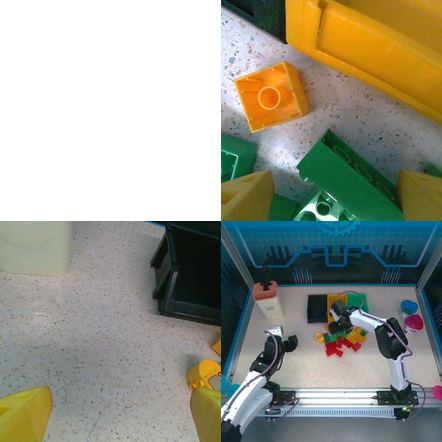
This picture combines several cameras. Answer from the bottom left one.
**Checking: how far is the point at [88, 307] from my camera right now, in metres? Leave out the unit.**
0.286

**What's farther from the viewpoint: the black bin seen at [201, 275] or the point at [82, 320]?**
black bin seen at [201, 275]

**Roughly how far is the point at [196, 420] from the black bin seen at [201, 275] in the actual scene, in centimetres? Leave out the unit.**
35.7

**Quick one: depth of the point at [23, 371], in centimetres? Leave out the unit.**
21.9

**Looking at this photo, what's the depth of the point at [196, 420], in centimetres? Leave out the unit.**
8.5

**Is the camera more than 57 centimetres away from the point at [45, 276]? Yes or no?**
No.

